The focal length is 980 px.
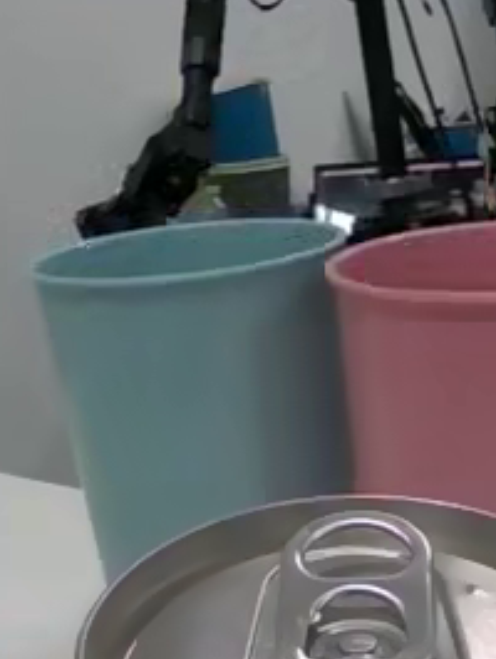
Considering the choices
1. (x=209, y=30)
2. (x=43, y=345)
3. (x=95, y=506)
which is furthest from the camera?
(x=43, y=345)

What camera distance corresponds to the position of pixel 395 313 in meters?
0.37

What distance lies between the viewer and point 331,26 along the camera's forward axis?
266.8 centimetres

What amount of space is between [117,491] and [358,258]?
0.551 ft

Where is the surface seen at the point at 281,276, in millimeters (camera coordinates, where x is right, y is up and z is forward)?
(16, 23, 464)

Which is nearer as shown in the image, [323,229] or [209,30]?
[323,229]

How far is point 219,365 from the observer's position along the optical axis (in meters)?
0.46

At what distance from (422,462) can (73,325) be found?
185mm

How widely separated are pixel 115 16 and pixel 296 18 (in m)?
0.62

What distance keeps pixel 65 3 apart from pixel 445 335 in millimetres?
1768

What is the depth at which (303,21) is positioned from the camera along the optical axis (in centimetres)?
256.6

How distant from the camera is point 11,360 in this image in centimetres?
188.9

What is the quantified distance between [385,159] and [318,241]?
0.54 m

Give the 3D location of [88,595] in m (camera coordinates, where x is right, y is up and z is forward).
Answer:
(-0.103, -0.173, 0.625)

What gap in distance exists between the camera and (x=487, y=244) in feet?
1.63

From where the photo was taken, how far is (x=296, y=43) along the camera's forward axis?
2.55 metres

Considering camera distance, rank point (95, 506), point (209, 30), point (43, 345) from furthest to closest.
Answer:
point (43, 345), point (209, 30), point (95, 506)

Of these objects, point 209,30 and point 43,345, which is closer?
point 209,30

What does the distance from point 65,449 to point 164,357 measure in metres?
1.58

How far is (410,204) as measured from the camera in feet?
3.48

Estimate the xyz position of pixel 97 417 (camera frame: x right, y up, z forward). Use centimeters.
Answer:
(-7.3, -4.4, 48.8)

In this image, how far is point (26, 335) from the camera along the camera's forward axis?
1.91 metres
